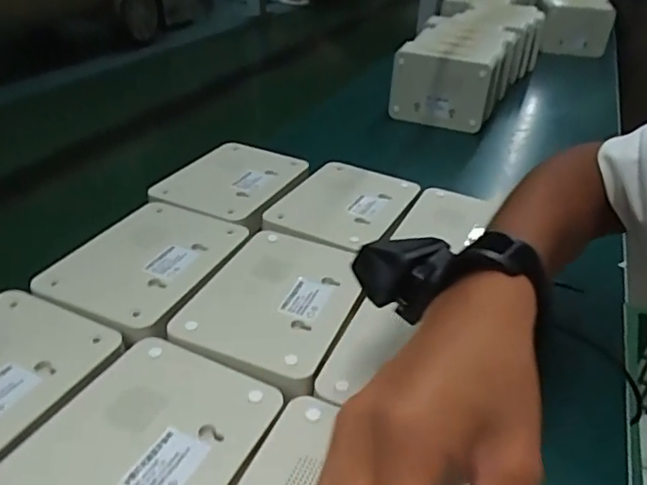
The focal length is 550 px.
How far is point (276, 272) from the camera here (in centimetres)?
40.9

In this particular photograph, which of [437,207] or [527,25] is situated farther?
[527,25]

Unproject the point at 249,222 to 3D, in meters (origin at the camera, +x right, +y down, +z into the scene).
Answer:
(-0.062, -0.017, 0.461)

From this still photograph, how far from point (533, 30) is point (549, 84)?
12.0 centimetres

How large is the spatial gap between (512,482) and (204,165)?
1.366 ft

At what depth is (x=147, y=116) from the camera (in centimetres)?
102.0

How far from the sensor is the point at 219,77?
0.99m

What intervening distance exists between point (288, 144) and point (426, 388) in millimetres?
1169

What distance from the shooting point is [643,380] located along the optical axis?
0.50 metres

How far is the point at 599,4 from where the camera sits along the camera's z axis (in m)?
1.21

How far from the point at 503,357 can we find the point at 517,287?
0.144 feet

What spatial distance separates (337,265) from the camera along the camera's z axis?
41.4 centimetres

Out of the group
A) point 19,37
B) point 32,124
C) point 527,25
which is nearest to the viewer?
point 32,124

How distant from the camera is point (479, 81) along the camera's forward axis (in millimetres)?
755

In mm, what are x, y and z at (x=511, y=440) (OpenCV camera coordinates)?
(70, 74, 205)

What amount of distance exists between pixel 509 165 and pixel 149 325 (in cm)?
84.4

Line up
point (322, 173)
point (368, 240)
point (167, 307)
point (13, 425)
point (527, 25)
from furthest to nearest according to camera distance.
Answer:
point (527, 25) → point (322, 173) → point (368, 240) → point (167, 307) → point (13, 425)

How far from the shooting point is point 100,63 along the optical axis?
3.125ft

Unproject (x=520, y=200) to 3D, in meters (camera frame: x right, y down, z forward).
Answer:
(0.135, -0.029, 0.376)

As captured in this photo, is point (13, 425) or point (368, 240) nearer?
point (13, 425)

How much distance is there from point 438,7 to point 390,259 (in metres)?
1.19

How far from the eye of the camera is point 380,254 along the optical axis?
28.9 cm

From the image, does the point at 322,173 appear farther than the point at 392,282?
Yes
